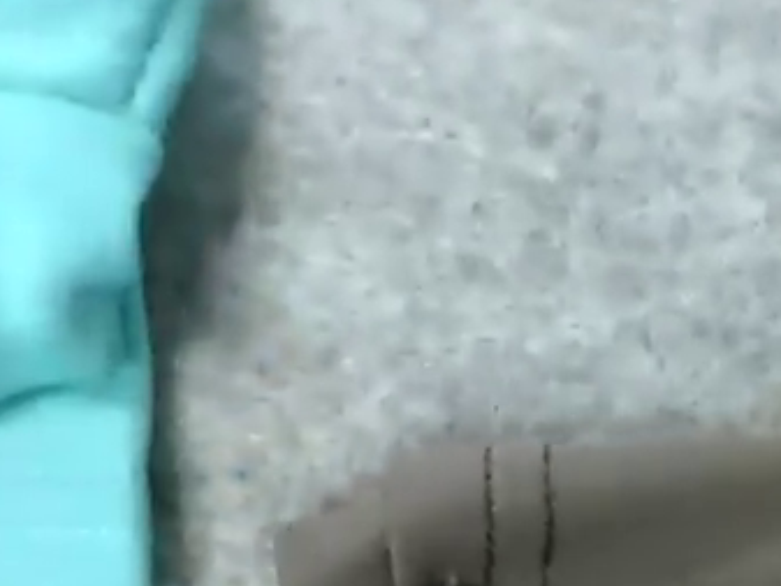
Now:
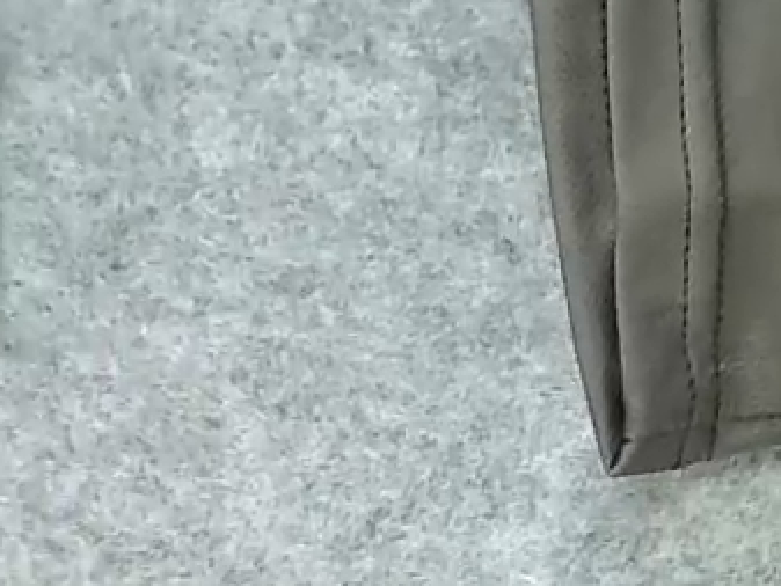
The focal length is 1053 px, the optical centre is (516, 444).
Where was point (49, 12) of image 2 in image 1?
out of view
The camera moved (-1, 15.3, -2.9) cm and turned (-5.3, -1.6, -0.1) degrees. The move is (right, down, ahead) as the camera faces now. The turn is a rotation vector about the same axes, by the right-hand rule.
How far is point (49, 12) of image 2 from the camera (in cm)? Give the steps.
Same point in image 1: out of view, so can't triangulate
Estimated depth ≈ 18.1 cm
